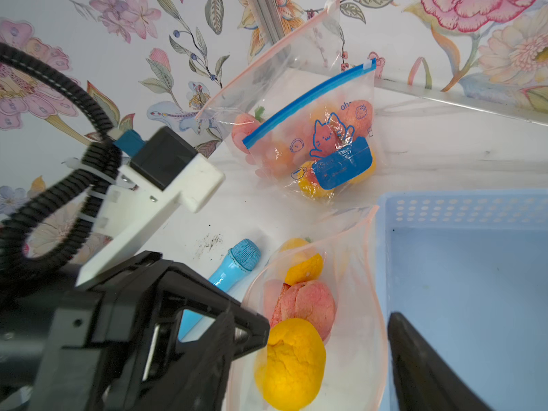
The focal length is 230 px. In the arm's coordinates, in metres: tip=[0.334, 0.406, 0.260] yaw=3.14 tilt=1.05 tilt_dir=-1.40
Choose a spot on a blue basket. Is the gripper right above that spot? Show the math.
Blue basket: pixel (511, 273)
Going straight down, the gripper lands at: (363, 345)
Offset right in the picture ≈ 0.186 m
Offset up in the picture ≈ 0.070 m
Picture right, in the arm's axes = (cos(yaw), sin(yaw)) = (cos(3.14), sin(3.14)) = (-1.000, 0.002)
Picture up, in the arm's axes = (-sin(yaw), cos(yaw)) = (-0.002, -1.000)
Move = offset right · picture right + offset up · picture up = 0.186 · (-1.000, 0.002) + 0.070 · (-0.002, -1.000) = (-0.186, -0.070) m
Goal = tip + move = (0.334, 0.406) + (-0.186, -0.070) = (0.148, 0.336) m
Distance to move = √((-0.186)² + (-0.070)²) = 0.199 m
Lined up (within 0.02 m)? 0.199 ≥ 0.02, so no
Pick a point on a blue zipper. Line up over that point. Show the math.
Blue zipper: pixel (358, 70)
Going straight down, the gripper lands at: (363, 345)
Offset right in the picture ≈ 0.041 m (as if seen from straight overhead; perspective puts the point's pixel left of the landing spot)
Offset up in the picture ≈ 0.326 m
Picture right, in the arm's axes = (cos(yaw), sin(yaw)) = (cos(3.14), sin(3.14)) = (-1.000, 0.002)
Picture up, in the arm's axes = (-sin(yaw), cos(yaw)) = (-0.002, -1.000)
Move = offset right · picture right + offset up · picture up = 0.041 · (-1.000, 0.002) + 0.326 · (-0.002, -1.000) = (-0.042, -0.326) m
Goal = tip + move = (0.334, 0.406) + (-0.042, -0.326) = (0.292, 0.080) m
Distance to move = √((-0.042)² + (-0.326)²) = 0.329 m
Lined up to begin with (within 0.02 m)? 0.329 ≥ 0.02, so no
